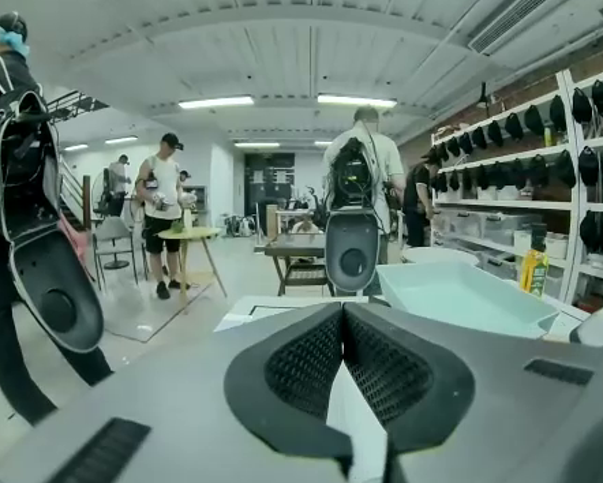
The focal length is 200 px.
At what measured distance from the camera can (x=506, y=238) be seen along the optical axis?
1.394 metres

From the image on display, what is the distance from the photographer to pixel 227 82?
2.963 m

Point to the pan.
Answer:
(463, 295)

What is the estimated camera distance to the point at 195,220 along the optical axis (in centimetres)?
523.8

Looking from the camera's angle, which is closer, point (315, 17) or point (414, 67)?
point (315, 17)

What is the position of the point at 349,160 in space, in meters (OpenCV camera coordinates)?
(0.281, -0.482, 1.127)

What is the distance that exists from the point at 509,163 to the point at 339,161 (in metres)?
1.757

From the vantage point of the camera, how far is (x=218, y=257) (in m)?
4.116

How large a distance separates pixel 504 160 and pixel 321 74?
9.713 ft

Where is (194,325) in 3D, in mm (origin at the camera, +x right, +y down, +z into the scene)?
(-1049, 833, 1948)

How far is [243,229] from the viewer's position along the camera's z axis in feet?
19.848

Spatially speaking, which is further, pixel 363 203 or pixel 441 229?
pixel 441 229

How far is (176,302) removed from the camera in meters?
2.342

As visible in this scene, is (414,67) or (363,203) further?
(414,67)

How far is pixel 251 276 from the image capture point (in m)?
3.184

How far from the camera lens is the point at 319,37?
5.832ft

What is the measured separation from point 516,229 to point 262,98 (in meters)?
4.656

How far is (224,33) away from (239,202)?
177.15 inches
